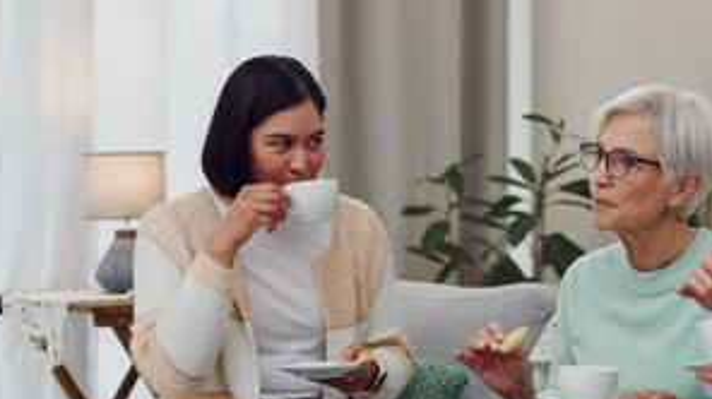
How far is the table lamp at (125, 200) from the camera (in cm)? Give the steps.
Edge pixels: (125, 152), (125, 293)
Actual span ≈ 34.5 cm
Apparent span = 293 - 152 = 141 px
Focal length ≈ 1700 px
Distance = focal length × actual span / apparent span = 1700 × 34.5 / 141 = 416.0 cm
